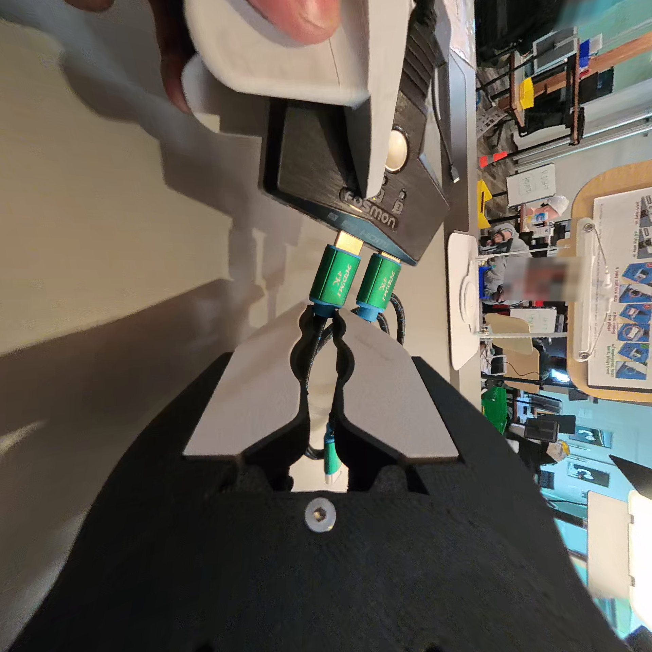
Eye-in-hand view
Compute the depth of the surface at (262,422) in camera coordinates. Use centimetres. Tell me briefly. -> Roughly 7 cm from the viewpoint.
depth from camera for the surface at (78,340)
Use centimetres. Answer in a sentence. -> I'd say 11 cm.
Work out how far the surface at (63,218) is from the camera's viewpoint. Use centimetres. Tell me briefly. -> About 11 cm from the camera.
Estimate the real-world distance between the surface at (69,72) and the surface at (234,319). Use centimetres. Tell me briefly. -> Somewhere around 12 cm.
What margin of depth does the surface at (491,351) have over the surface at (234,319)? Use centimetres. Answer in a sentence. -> That's about 202 cm.
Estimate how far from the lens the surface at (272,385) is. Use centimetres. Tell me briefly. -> About 8 cm from the camera.
